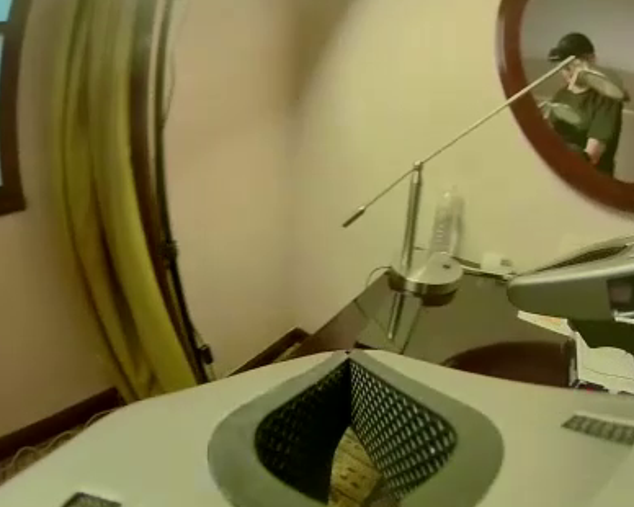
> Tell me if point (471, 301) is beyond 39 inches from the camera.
no
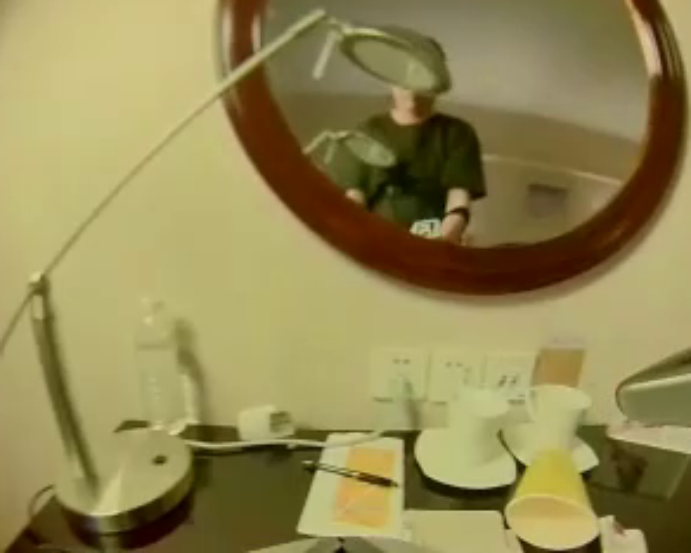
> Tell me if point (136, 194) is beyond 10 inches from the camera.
yes
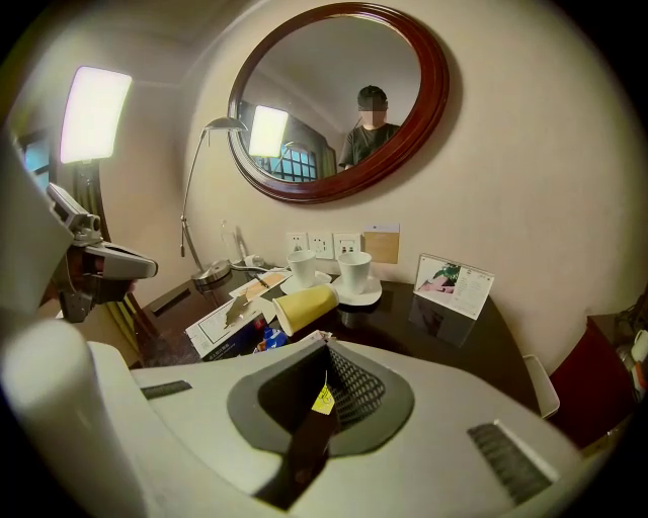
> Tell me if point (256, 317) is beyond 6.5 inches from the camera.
yes
